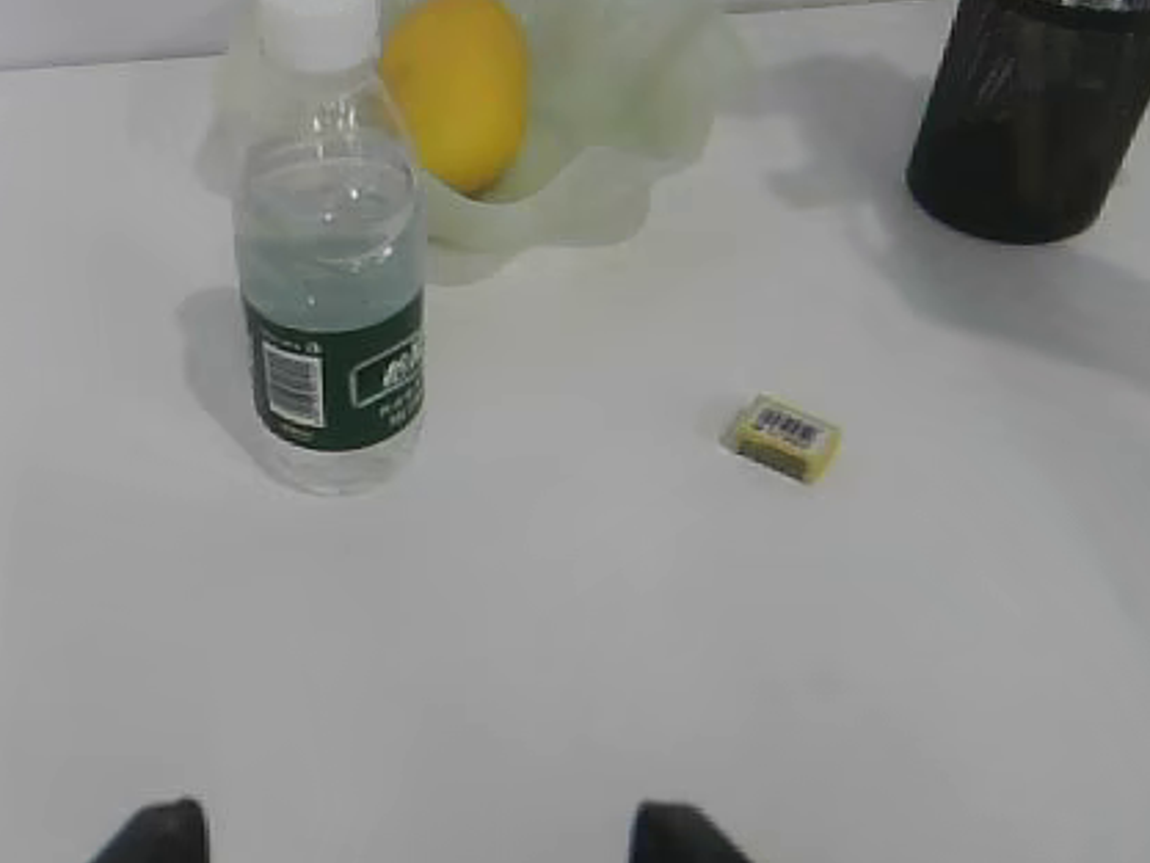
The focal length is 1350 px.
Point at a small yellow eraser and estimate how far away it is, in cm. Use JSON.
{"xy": [773, 434], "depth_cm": 47.4}
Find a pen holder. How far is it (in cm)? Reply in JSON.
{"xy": [1041, 84], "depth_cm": 50.4}
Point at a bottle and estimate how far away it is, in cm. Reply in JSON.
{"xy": [332, 208], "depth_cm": 39.3}
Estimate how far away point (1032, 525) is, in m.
0.456
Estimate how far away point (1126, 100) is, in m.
0.504
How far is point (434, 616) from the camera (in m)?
0.437
